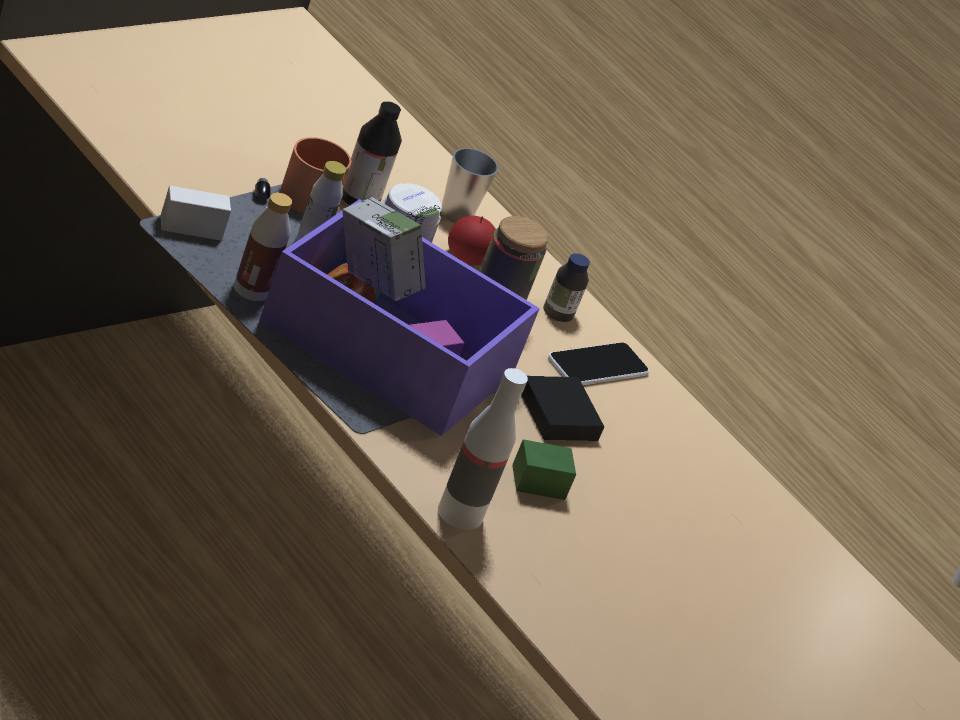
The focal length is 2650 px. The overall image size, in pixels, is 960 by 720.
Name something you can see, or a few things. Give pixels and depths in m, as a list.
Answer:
- bottle (323, 198): 3.696 m

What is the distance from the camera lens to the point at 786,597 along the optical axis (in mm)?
3467

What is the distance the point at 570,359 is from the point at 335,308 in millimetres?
392

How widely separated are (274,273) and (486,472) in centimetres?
47.9

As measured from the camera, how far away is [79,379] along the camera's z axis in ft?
14.358

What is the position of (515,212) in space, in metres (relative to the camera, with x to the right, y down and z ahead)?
(0.070, -0.289, 5.198)

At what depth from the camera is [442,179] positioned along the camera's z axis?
401.2cm

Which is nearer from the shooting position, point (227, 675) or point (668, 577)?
point (668, 577)

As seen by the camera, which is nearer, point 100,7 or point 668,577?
point 668,577

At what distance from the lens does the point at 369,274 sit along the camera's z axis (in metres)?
3.562

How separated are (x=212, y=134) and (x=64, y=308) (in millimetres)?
633

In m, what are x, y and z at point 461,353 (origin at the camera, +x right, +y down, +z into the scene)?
(-0.026, -0.009, 3.663)

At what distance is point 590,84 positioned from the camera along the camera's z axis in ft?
18.687

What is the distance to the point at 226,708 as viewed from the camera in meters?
3.885

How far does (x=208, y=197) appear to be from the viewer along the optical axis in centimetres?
368.0

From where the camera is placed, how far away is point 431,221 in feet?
12.077

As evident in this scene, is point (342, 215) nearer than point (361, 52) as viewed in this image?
Yes

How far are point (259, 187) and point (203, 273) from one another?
224mm
